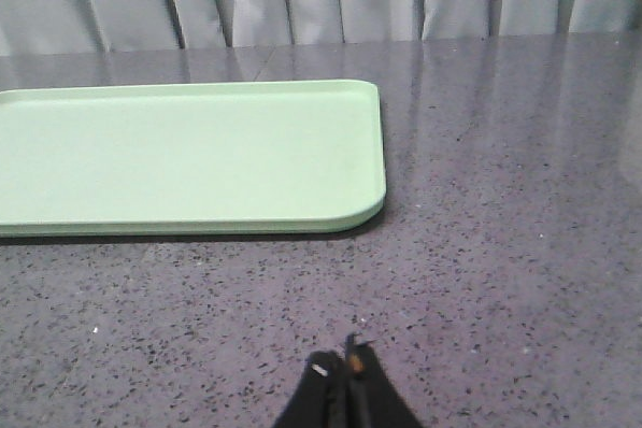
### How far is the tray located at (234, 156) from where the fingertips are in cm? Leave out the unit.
29.3

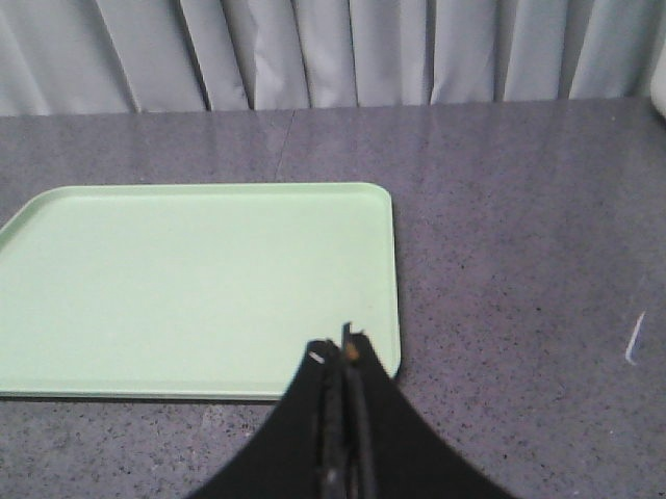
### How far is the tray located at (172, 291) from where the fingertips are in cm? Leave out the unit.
33.7

